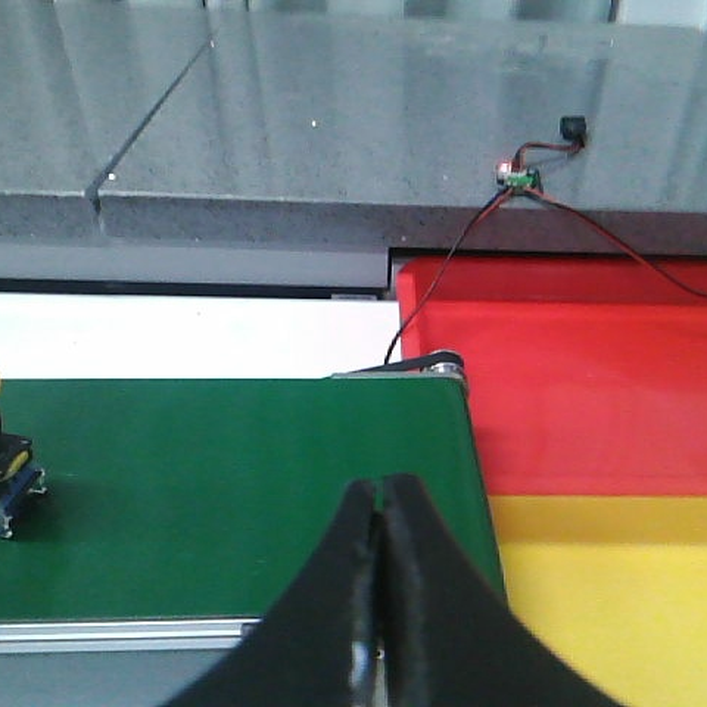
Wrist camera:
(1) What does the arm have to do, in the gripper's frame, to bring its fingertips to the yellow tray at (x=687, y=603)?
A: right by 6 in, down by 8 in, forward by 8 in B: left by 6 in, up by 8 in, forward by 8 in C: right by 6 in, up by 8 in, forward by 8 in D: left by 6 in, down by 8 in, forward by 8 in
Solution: A
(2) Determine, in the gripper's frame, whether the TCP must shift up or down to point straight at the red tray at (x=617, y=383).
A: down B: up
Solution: A
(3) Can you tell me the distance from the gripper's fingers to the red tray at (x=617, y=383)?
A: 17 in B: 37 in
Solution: A
